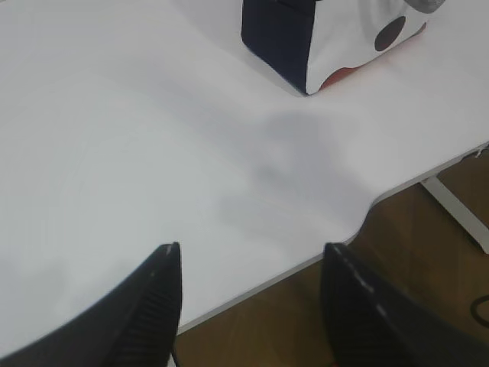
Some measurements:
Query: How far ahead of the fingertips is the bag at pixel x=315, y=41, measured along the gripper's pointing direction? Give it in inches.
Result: I'd say 13.1 inches.
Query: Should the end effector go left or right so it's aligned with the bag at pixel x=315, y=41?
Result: Right, I think.
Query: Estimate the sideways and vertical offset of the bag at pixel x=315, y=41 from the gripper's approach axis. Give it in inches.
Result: Move the gripper 2.8 inches to the right and 2.5 inches up.
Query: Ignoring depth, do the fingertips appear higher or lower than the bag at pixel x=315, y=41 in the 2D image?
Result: The fingertips are lower in the 2D image.
